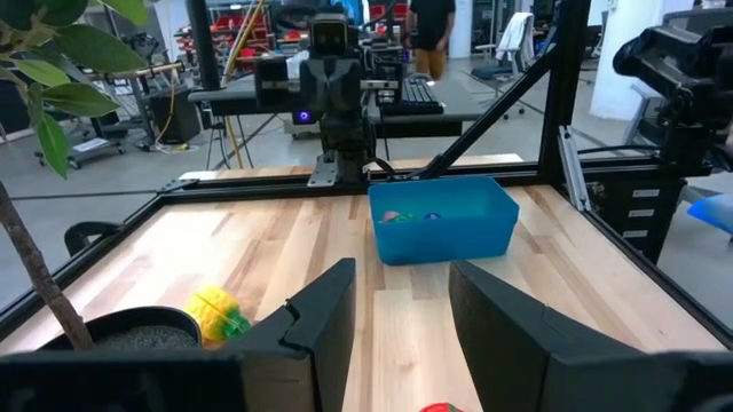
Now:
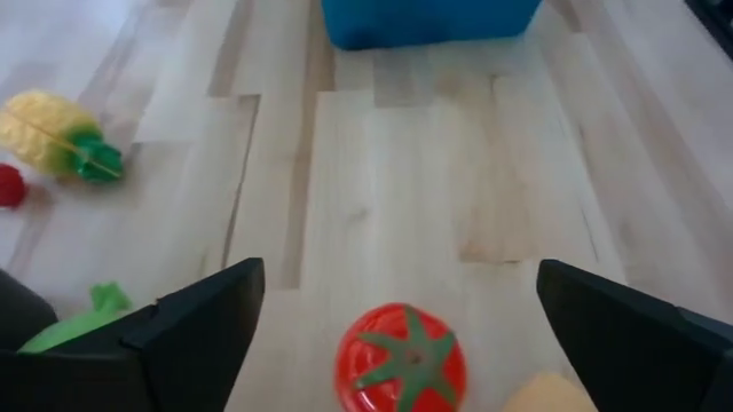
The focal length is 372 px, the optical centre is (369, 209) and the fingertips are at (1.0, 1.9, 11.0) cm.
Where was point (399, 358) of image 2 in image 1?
out of view
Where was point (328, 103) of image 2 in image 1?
[381, 297]
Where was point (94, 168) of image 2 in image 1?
[236, 333]
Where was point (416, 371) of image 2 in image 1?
out of view
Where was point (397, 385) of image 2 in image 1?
out of view
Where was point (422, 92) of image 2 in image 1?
[442, 289]
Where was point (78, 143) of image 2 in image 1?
[230, 317]
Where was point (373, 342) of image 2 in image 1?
out of view
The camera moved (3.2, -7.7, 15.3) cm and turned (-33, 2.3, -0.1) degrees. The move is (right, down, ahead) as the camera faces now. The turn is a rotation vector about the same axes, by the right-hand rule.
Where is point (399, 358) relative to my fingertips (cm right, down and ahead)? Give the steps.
Match in image 1: out of view, so can't triangulate
Depth ~ 15.1 cm
Right of the camera = (x - centre x) * depth / focal length = (399 - 369) * 15.1 / 372 = 1.2 cm
Down from the camera = (y - centre y) * depth / focal length = (358 - 209) * 15.1 / 372 = 6.0 cm
Offset = (right, down, depth) - fingertips = (1.2, 6.0, 15.1) - (1.0, 1.9, 11.0) = (0.2, 4.1, 4.1) cm
Between the fingers? no
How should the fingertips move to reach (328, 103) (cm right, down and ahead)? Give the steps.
Match in image 1: (381, 297)
Lens distortion: small
With the camera's turn undone = (381, 297) rotated by (33, -2.3, 0.1) degrees = (366, 76)
Shift in x = 366 - 328 = 38 px
Pixels from centre = 366 - 369 = -3 px
Depth = (focal length * move right - pixels from centre * move ahead) / shift = (372 * 3.2 - (-3) * 15.3) / 38 = (1190.4 - (-45.9)) / 38 = 1236.3 / 38 = 32.5 cm
Right of the camera = (x - centre x) * depth / focal length = (328 - 369) * 32.5 / 372 = -3.6 cm
Down from the camera = (y - centre y) * depth / focal length = (103 - 209) * 32.5 / 372 = -9.3 cm
Offset = (right, down, depth) - fingertips = (-3.6, -9.3, 32.5) - (1.0, 1.9, 11.0) = (-4.6, -11.2, 21.5) cm
Between the fingers? no
